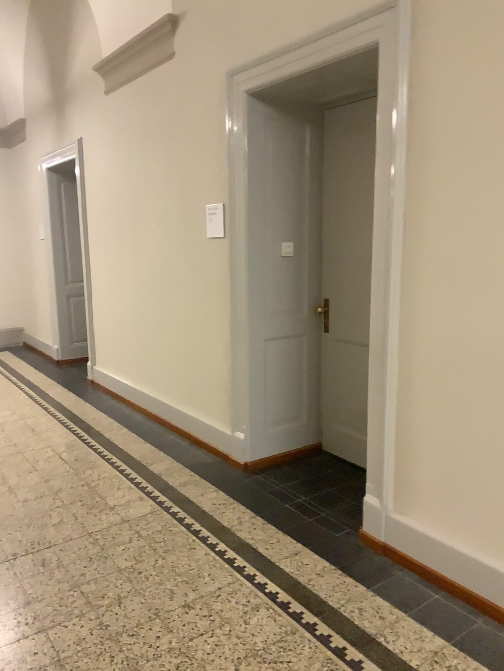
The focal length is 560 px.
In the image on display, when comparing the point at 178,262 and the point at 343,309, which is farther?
the point at 178,262

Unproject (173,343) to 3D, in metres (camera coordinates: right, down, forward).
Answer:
(-0.61, 0.12, 4.39)

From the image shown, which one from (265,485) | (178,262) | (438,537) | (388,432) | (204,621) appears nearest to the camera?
(204,621)

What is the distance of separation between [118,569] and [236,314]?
167 centimetres

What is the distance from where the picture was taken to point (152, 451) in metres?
3.96

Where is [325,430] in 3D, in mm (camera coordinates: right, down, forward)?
(519, 708, 3887)

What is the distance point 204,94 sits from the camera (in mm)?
3709

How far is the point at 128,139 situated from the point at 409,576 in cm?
394

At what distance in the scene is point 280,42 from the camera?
3.01 metres

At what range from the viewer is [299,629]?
218 centimetres

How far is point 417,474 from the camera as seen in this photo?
2545mm

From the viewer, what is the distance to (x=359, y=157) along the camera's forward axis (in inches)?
137

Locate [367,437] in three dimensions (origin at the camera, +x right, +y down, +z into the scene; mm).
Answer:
(562, 529, 2693)

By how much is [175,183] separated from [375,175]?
1.97m

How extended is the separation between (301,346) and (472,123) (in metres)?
1.94

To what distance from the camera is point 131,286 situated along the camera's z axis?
16.2ft

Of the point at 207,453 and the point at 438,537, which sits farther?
the point at 207,453

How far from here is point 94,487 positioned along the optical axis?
341cm

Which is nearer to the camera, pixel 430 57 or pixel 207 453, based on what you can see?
pixel 430 57

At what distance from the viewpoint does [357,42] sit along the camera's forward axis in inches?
101

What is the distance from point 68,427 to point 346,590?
2.81 meters

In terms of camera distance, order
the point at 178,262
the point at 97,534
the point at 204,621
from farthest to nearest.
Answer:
the point at 178,262 → the point at 97,534 → the point at 204,621

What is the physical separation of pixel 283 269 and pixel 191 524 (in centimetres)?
165
